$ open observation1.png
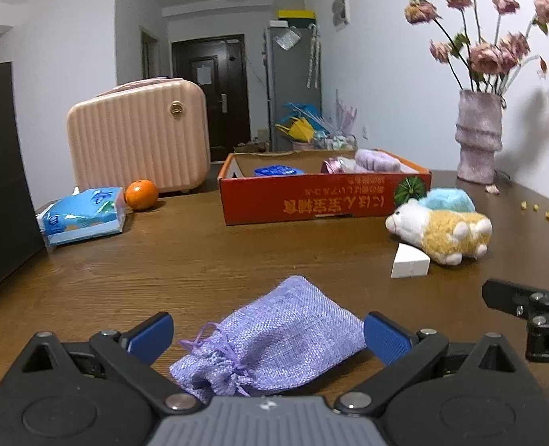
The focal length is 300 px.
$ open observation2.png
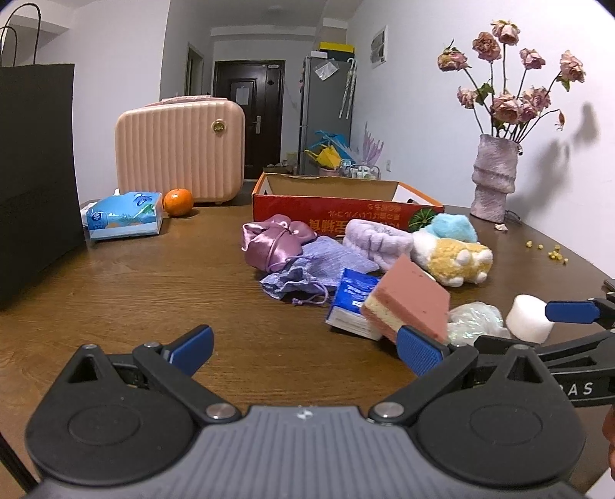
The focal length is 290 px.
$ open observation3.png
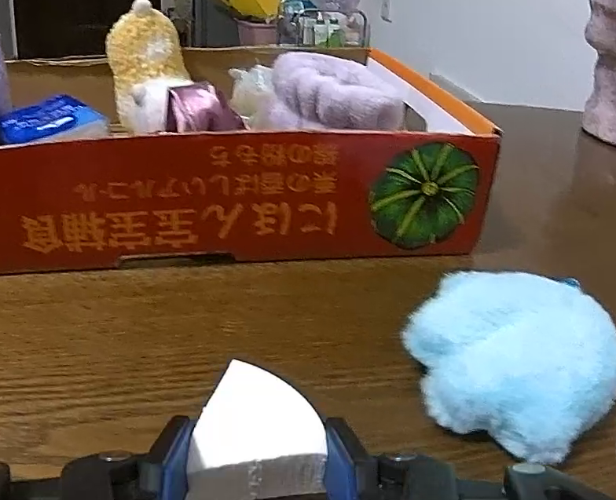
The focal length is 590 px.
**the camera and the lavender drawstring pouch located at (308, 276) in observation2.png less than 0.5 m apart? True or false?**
True

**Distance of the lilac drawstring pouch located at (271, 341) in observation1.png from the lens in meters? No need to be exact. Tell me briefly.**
Its depth is about 0.18 m.

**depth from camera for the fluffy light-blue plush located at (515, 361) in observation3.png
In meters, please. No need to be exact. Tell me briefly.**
Depth: 0.19 m.

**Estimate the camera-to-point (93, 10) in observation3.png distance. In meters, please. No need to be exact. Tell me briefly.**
Point (93, 10) in observation3.png sits about 4.24 m away.

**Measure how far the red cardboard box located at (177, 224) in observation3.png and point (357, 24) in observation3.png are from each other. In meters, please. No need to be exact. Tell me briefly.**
Close to 1.85 m.

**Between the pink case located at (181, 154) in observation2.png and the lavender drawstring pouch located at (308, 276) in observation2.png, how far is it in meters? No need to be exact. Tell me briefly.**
I get 0.46 m.

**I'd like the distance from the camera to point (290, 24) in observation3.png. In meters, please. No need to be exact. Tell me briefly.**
About 2.07 m.

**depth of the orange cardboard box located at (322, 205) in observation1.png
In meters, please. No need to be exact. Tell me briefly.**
Somewhere near 0.44 m.

